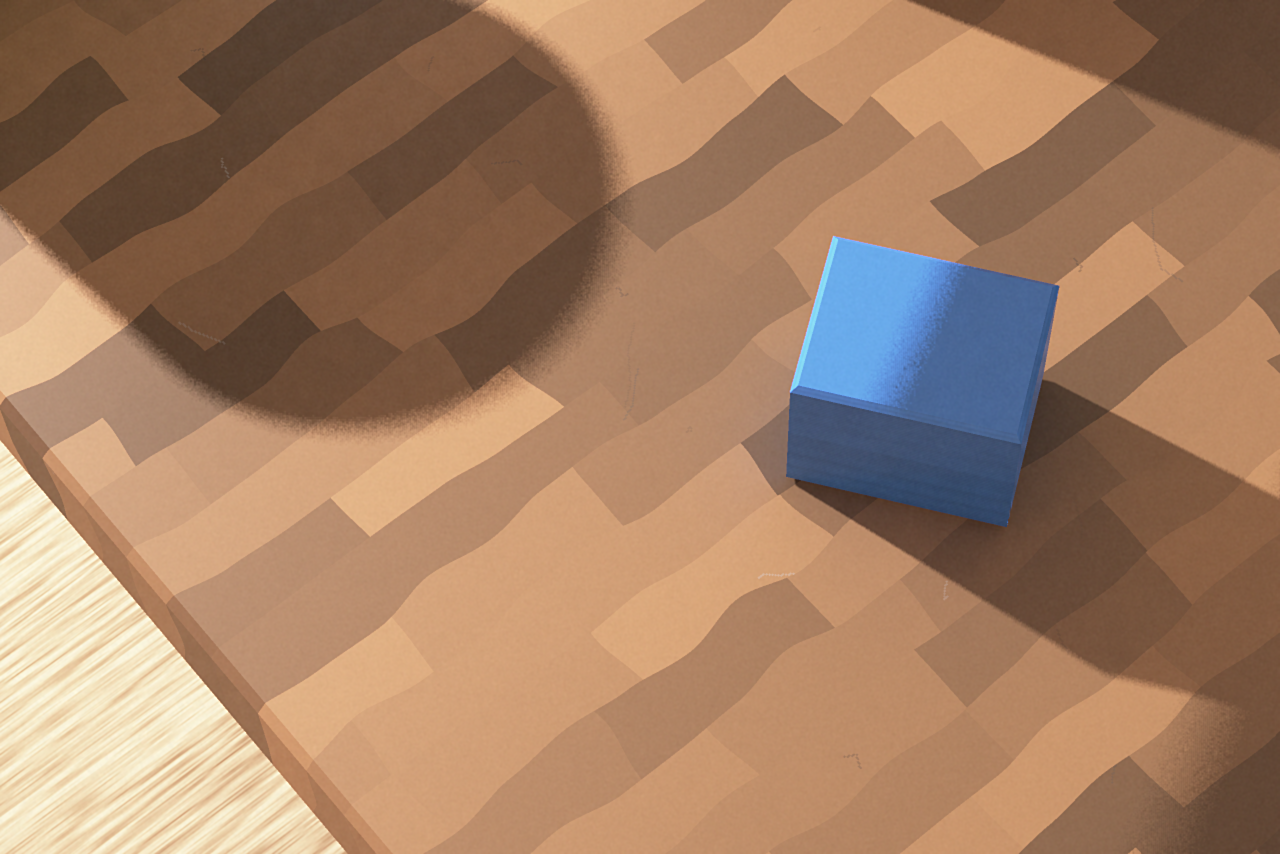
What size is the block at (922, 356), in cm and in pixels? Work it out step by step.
Real size ≈ 4.8 cm
Endpoints: (890, 500), (944, 260)
Size in the image = √((944 − 890)² + (500 − 260)²) = 246 px
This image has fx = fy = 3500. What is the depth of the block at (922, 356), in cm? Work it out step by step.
Distance from the camera = focal length × real size ÷ size in the image = 3500 × 4.8 ÷ 246 = 68.3 cm
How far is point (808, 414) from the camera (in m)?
0.65
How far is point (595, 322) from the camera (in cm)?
69.2
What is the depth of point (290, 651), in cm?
66.0
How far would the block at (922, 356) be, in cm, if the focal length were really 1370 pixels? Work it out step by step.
Distance from the camera = focal length × real size ÷ size in the image = 1370 × 4.8 ÷ 246 = 26.7 cm
